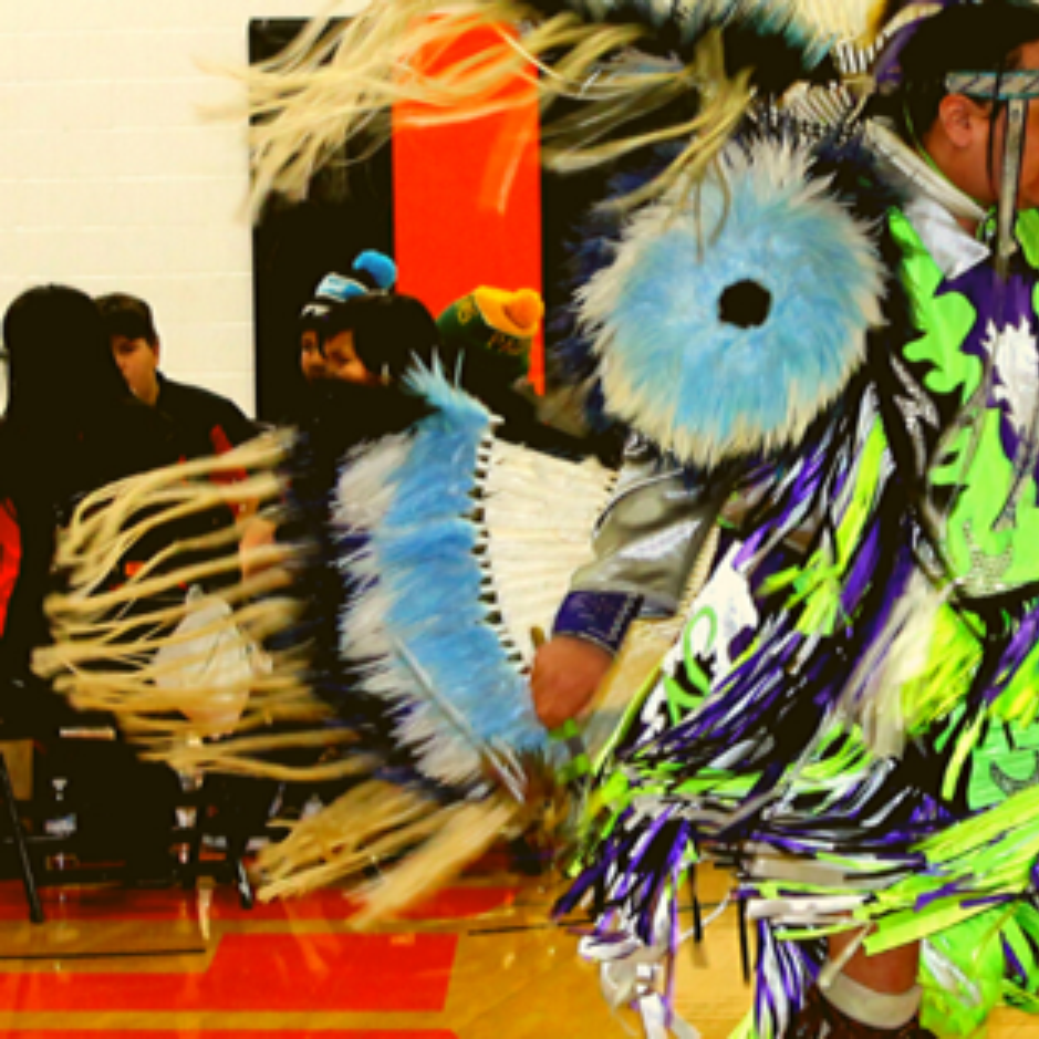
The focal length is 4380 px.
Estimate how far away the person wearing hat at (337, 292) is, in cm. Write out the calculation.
Edges: (393, 259), (301, 372)
Real span ≈ 26.1 cm
Apparent span = √((393 − 301)² + (372 − 259)²) = 146 px
Depth = focal length × real span / apparent span = 4380 × 26.1 / 146 = 783.0 cm
